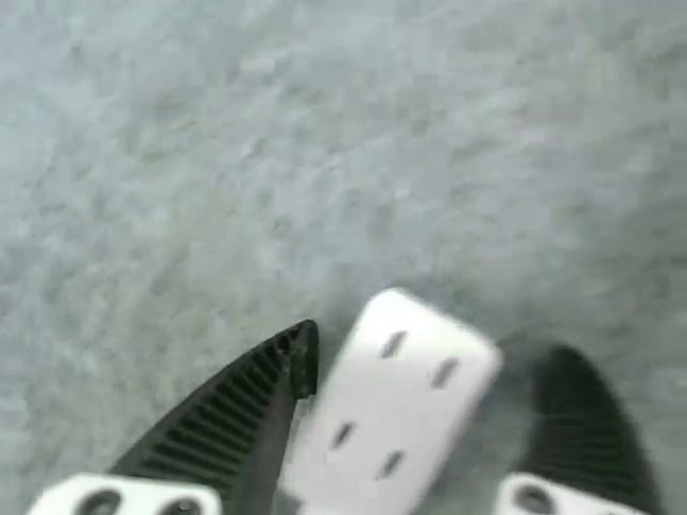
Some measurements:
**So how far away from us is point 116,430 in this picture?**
approx. 0.147 meters

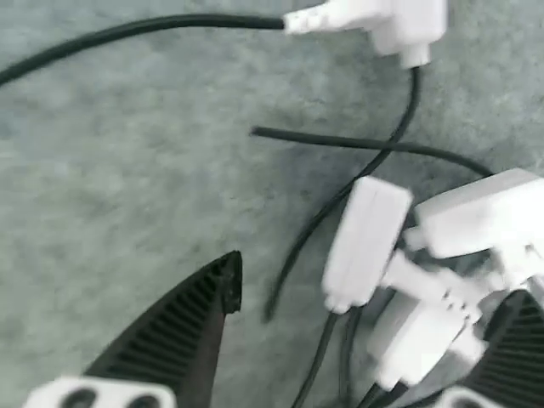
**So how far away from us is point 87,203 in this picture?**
approx. 0.151 meters

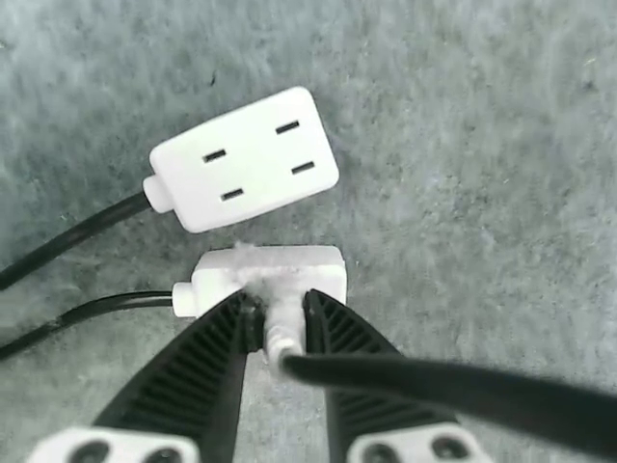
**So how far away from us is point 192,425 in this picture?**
approx. 0.082 meters

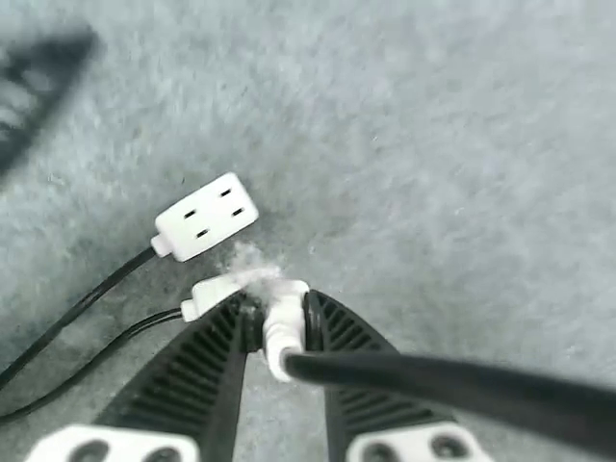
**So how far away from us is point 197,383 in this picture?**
approx. 0.094 meters

